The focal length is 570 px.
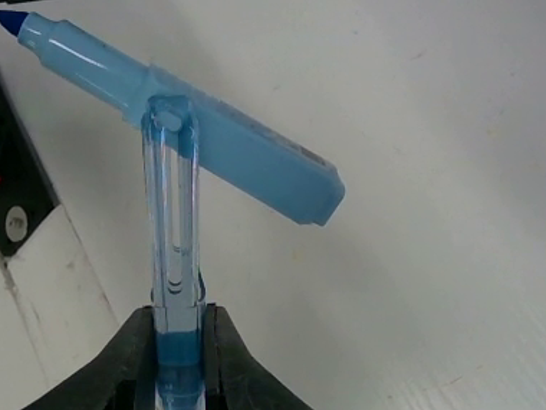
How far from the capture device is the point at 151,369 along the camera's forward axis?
0.380 feet

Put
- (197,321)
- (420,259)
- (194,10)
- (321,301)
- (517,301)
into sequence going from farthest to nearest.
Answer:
(194,10) > (321,301) > (420,259) > (517,301) > (197,321)

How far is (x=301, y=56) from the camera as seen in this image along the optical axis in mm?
327

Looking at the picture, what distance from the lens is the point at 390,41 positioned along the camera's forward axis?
300 millimetres

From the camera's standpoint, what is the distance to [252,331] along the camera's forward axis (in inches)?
13.05

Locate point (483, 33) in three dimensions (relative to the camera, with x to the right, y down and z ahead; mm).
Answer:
(95, -77, 277)

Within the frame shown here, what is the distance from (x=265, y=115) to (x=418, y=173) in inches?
3.83

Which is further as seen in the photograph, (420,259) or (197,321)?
(420,259)

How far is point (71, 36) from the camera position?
0.119 metres

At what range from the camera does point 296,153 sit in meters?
0.123

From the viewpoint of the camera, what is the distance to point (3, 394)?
1.507 feet

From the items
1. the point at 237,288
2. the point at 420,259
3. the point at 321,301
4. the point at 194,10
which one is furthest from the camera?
the point at 194,10

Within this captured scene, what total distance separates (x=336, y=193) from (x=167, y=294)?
43mm

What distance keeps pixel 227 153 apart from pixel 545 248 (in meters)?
0.188

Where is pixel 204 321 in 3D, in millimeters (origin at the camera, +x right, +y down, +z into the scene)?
(-16, 27, 127)

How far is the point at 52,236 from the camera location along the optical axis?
0.432 metres

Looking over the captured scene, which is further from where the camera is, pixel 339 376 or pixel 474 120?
pixel 339 376

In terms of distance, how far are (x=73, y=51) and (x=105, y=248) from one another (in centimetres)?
30.3

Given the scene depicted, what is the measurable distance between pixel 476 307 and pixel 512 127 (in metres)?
0.081

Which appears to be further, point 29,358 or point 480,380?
point 29,358

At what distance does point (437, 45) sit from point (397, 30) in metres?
0.022

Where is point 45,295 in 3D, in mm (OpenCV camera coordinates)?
(-184, 73, 437)

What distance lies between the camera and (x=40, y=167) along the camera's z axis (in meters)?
0.447
